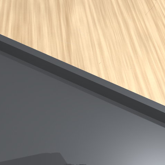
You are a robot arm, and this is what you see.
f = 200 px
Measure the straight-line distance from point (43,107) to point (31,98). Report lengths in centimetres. 1.1
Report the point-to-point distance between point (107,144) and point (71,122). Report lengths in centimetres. 2.8
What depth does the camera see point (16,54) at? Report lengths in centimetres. 14.7
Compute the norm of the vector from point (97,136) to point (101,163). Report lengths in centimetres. 1.7
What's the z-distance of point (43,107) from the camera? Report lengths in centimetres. 13.5
